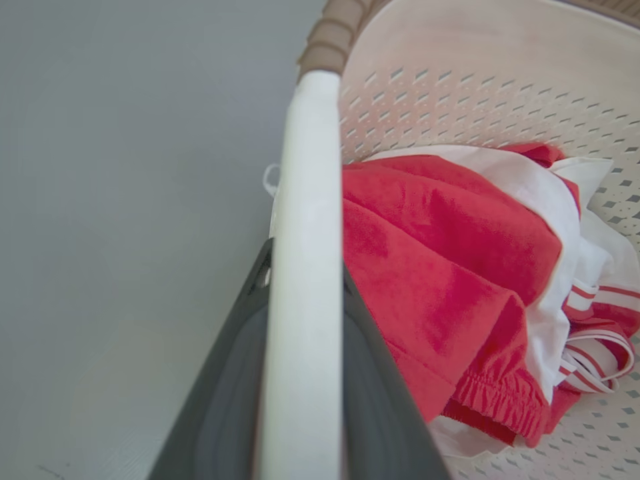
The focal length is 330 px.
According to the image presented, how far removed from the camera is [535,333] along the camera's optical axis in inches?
7.22

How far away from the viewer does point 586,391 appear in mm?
239

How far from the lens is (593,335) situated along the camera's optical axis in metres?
0.237

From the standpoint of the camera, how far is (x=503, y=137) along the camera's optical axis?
22.7 cm

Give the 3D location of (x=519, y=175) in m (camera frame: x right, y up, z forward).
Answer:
(0.113, 0.037, 0.194)

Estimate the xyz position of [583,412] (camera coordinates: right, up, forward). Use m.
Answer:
(0.184, -0.121, 0.239)

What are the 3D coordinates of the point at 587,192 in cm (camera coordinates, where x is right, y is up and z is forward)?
(19.2, 3.5, 24.6)

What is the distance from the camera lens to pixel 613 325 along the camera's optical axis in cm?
24.5

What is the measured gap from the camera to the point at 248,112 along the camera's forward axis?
0.258 metres

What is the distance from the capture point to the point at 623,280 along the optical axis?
249 millimetres

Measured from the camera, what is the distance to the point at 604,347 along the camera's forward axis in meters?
0.239

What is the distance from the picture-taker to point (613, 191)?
24.8 centimetres
